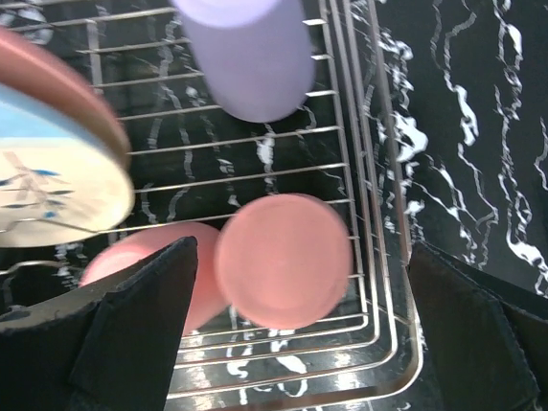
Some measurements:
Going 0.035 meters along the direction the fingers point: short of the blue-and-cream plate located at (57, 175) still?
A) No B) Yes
B
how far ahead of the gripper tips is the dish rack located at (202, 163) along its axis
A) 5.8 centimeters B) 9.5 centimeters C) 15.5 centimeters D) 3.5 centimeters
C
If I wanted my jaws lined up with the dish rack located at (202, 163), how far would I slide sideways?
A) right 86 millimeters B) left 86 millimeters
B
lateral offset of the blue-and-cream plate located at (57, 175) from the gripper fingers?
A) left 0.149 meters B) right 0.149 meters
A
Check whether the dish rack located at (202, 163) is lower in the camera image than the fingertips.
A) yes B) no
B
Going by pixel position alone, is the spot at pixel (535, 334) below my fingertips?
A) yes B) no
A
